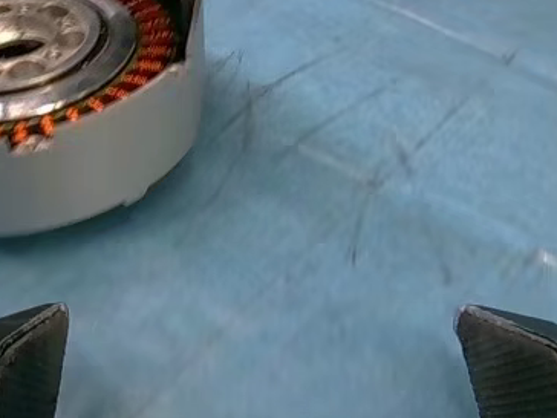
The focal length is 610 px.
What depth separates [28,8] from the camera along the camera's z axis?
150 mm

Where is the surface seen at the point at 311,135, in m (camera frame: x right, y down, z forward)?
(0.008, -0.019, 0.164)

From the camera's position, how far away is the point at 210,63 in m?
0.19

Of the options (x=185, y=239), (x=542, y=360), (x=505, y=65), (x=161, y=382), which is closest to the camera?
(x=542, y=360)

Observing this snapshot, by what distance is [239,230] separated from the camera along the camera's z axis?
5.48 inches

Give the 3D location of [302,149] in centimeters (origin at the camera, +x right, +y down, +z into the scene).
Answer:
(0.6, -1.5, 16.0)

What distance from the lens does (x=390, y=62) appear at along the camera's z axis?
0.19 meters

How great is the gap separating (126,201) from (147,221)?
0.01 meters

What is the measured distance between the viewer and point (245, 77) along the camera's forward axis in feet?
0.59

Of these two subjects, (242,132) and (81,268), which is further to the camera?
(242,132)

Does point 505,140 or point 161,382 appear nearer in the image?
point 161,382

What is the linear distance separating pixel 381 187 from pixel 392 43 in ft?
0.21

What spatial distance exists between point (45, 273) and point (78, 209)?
0.02m

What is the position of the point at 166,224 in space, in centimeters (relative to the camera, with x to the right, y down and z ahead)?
(-2.6, 0.4, 13.9)

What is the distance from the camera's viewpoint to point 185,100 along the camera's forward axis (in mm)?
134

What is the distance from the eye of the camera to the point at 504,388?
9.0 centimetres

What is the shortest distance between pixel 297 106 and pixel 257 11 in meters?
0.05

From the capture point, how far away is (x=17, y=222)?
0.397 feet

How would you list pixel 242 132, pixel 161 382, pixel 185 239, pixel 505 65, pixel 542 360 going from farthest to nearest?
pixel 505 65, pixel 242 132, pixel 185 239, pixel 161 382, pixel 542 360

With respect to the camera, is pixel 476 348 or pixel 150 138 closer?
pixel 476 348

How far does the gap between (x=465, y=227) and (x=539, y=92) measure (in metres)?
0.06

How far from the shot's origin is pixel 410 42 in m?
0.20

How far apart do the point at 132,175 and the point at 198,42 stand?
3.4cm
